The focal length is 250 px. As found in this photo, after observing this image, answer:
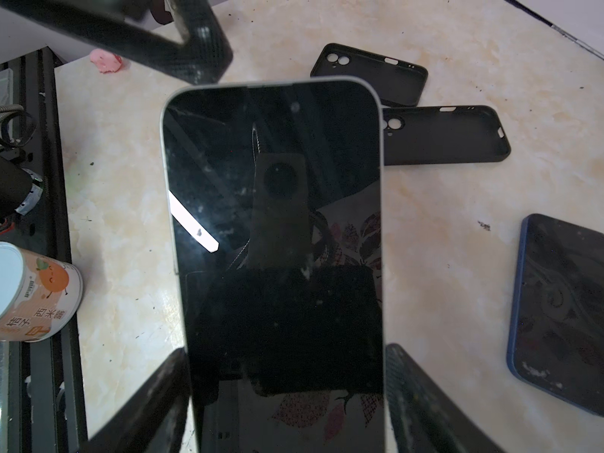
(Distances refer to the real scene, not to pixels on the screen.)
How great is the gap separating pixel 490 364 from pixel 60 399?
37.2 centimetres

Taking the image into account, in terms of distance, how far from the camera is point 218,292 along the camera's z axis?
3.40 inches

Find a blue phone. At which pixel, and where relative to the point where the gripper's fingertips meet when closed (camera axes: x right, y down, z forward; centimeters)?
[563, 313], offset (22.6, 2.2, 13.4)

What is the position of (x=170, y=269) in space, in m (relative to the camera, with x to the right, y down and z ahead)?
(-0.139, 0.042, 0.262)

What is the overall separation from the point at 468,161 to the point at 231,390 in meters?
0.321

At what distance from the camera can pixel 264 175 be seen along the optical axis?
0.083m

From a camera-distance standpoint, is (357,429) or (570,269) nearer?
(357,429)

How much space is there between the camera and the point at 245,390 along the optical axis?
0.298 feet

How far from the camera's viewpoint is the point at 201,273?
3.35 inches

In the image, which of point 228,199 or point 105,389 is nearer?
point 228,199

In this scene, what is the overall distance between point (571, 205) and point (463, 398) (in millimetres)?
216

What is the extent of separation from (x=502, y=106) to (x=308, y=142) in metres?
0.368

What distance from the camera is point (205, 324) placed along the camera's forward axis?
8.7 cm

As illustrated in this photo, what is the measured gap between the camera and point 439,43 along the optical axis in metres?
0.377

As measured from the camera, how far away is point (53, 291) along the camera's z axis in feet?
0.732

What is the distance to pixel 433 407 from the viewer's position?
69 mm

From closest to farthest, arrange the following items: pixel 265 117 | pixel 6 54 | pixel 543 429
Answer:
pixel 265 117 → pixel 543 429 → pixel 6 54

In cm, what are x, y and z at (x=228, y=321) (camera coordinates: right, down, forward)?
(-2.6, 3.0, 8.8)
